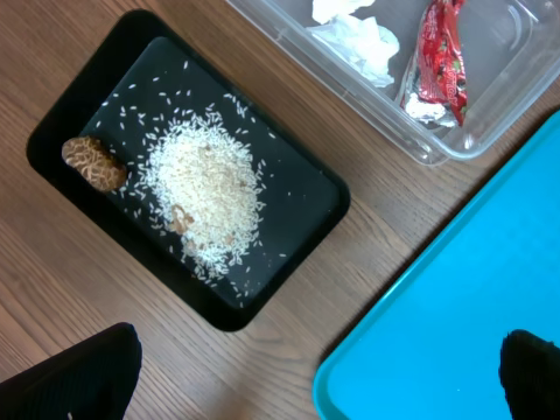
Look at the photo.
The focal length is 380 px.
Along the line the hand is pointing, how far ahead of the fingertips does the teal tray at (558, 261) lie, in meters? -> ~0.246 m
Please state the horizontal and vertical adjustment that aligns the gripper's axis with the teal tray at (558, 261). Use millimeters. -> right by 236 mm and down by 139 mm
